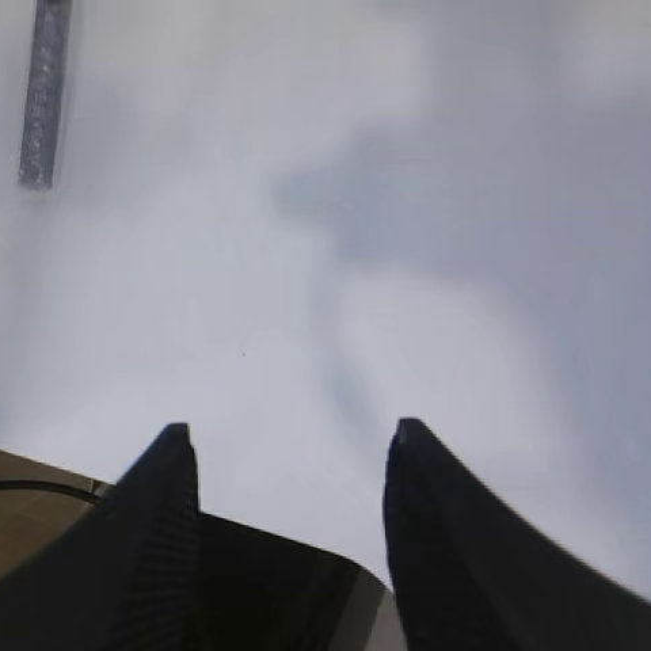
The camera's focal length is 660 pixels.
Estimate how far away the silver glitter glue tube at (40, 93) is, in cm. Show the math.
True span ≈ 1.7 cm
Opposite edges: (28, 92), (61, 96)
Span in the image = √((61 - 28)² + (96 - 92)²) = 33 px
Depth = focal length · true span / span in the image = 660 · 1.7 / 33 = 34.0 cm
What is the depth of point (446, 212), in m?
0.31
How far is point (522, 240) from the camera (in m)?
0.30
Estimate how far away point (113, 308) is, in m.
0.35
